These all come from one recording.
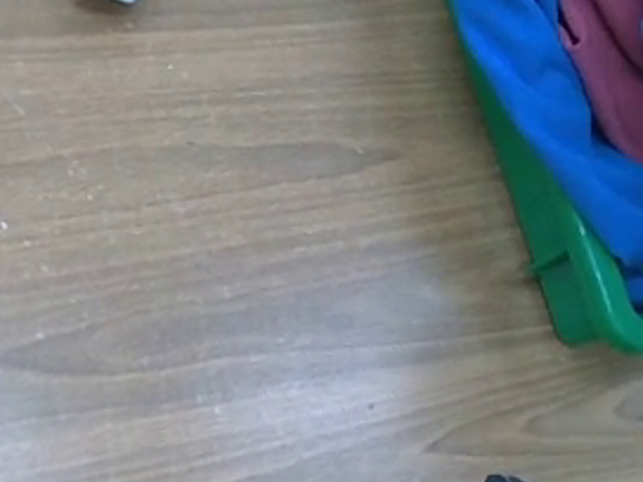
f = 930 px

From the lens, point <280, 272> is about 0.390 m away.
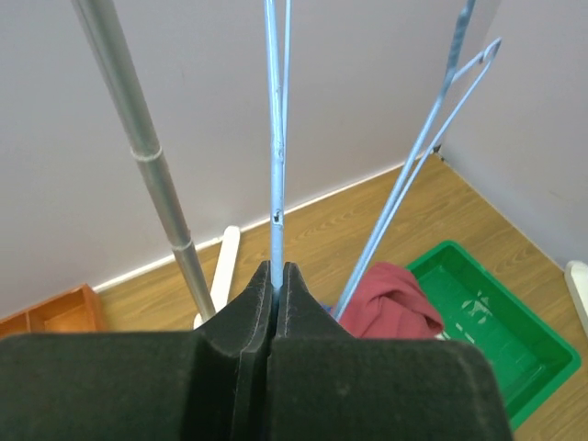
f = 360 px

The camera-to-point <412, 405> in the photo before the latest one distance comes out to 0.387 m.
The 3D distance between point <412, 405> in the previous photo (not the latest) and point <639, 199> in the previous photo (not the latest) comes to 0.119 m.
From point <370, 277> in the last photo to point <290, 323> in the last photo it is 0.459 m.
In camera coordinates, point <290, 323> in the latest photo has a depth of 0.084 m.
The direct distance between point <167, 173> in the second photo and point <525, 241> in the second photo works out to 0.663 m.
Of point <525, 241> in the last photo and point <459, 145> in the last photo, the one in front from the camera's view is point <525, 241> in the last photo.
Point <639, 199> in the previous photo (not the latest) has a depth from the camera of 0.369 m.
